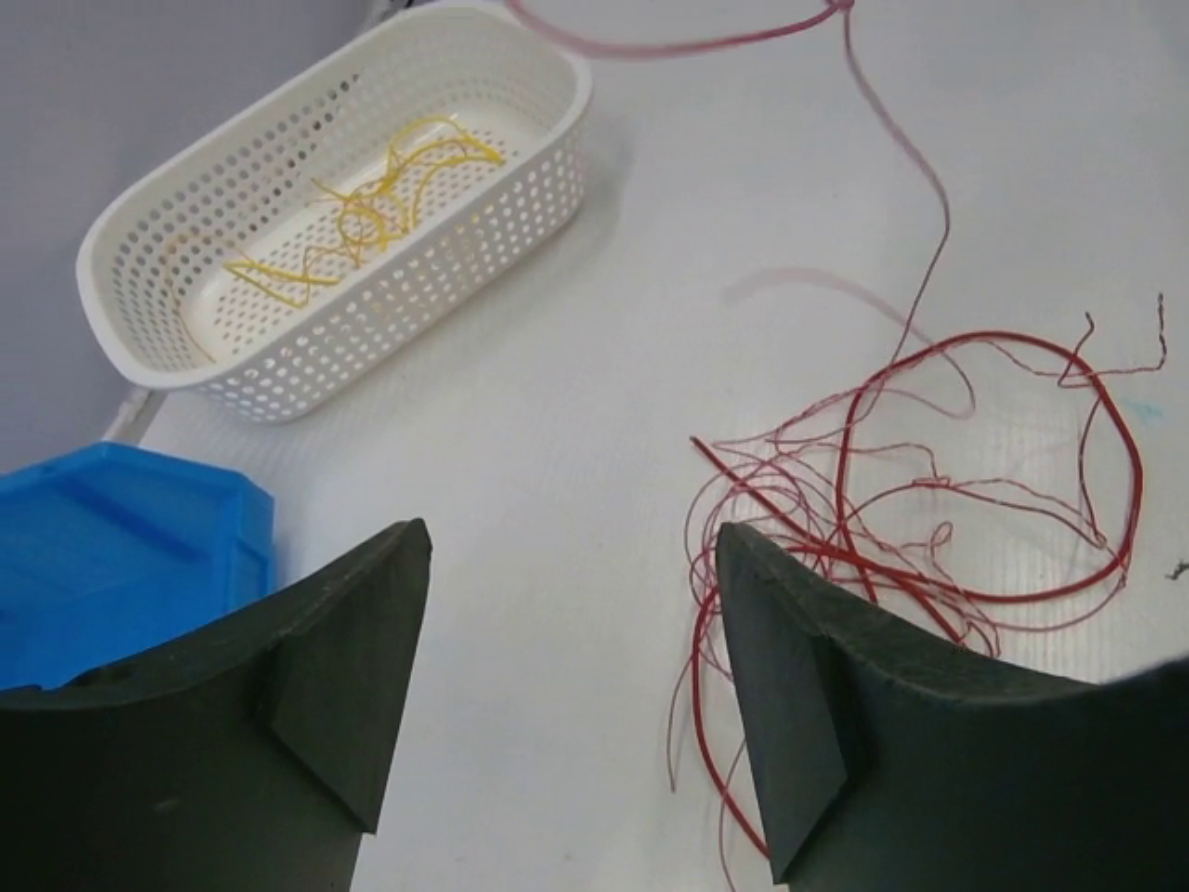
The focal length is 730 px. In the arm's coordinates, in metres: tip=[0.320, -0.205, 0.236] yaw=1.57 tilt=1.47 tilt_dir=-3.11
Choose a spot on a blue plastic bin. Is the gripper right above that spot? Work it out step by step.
Blue plastic bin: pixel (130, 547)
Where the gripper would land: (713, 747)
Offset right in the picture ≈ -0.322 m
Offset up in the picture ≈ 0.116 m
Picture right, in the arm's axes = (cos(yaw), sin(yaw)) = (cos(1.57), sin(1.57)) = (0.001, 1.000)
Picture up, in the arm's axes = (-sin(yaw), cos(yaw)) = (-1.000, 0.001)
Move = offset right · picture right + offset up · picture up = -0.322 · (0.001, 1.000) + 0.116 · (-1.000, 0.001) = (-0.116, -0.322) m
New position = tip + move = (0.320, -0.205) + (-0.116, -0.322) = (0.204, -0.527) m
Distance to move = √((-0.116)² + (-0.322)²) = 0.342 m
Lined up (within 0.02 m)? 0.342 ≥ 0.02, so no
